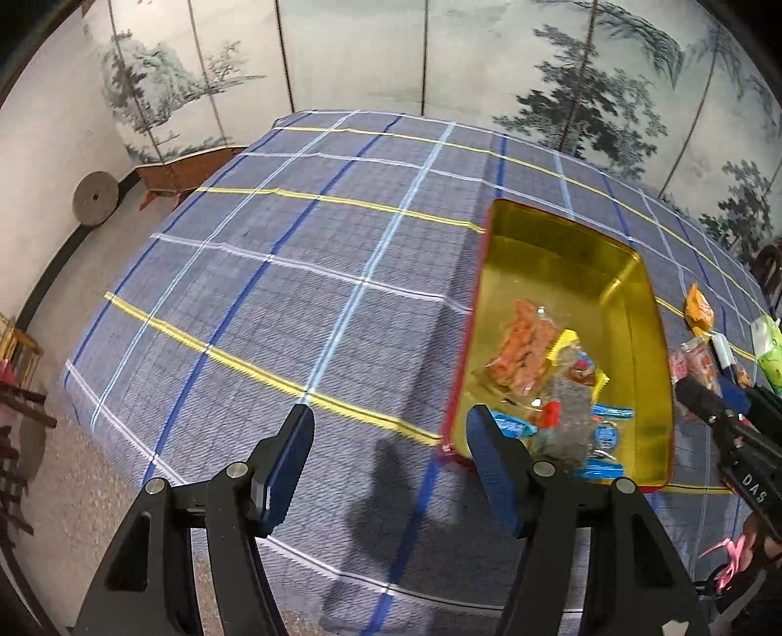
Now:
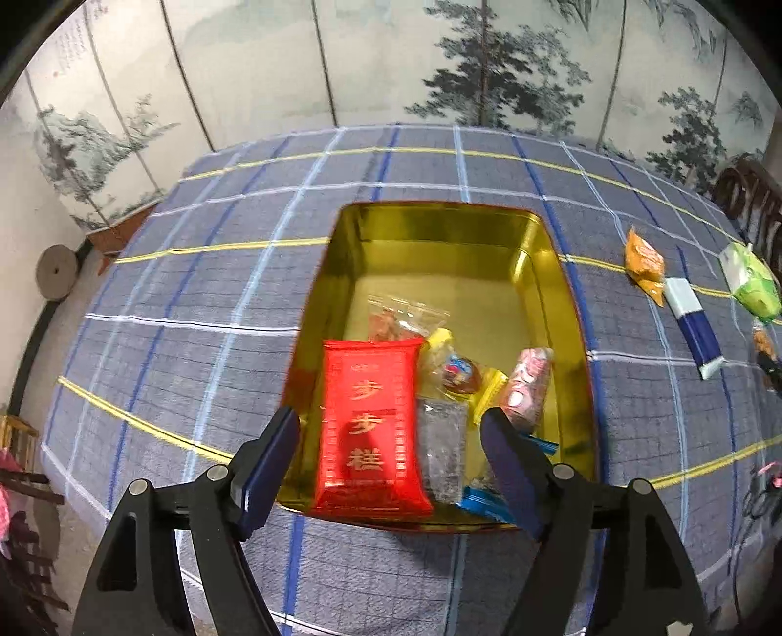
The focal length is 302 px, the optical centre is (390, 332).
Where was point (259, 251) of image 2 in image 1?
[388, 215]
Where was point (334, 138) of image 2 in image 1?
[446, 130]
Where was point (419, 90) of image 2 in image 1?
[510, 104]
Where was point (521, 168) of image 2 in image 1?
[610, 205]
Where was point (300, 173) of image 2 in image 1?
[418, 154]
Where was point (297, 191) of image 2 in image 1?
[420, 169]
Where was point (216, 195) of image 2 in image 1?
[325, 151]
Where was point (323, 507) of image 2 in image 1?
hidden
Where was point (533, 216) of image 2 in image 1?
[636, 255]
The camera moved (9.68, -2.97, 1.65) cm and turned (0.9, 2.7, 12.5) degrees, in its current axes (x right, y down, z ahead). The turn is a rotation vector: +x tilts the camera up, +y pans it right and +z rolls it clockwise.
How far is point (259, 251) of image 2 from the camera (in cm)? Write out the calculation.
Same point in image 1: (388, 215)
Lens distortion: too large to triangulate
Depth: about 29.5 cm
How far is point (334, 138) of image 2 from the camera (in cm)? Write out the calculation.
Same point in image 1: (446, 130)
Lens distortion: too large to triangulate
Depth: about 44.3 cm
